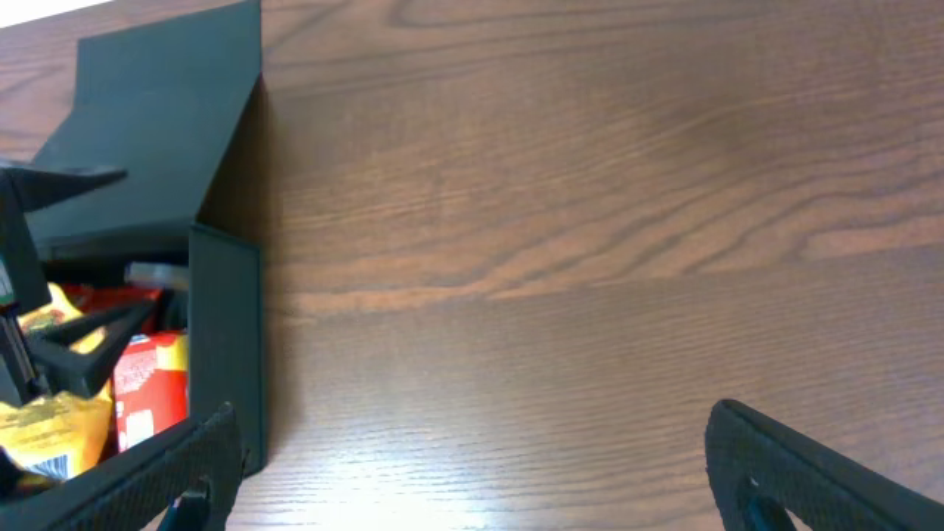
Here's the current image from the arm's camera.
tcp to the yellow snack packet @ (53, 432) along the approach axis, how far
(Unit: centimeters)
17.6 cm
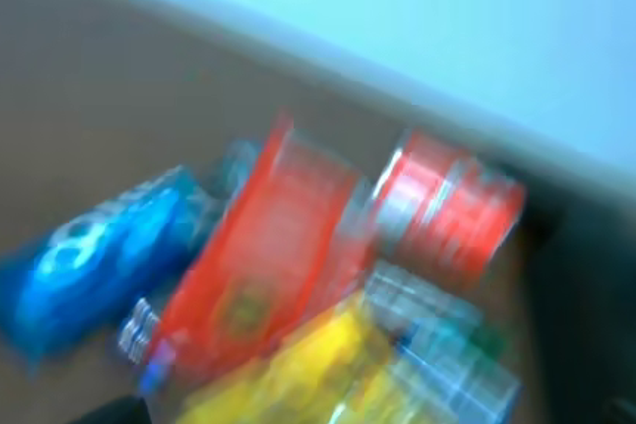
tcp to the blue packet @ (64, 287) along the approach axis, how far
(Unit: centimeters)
12.4 cm
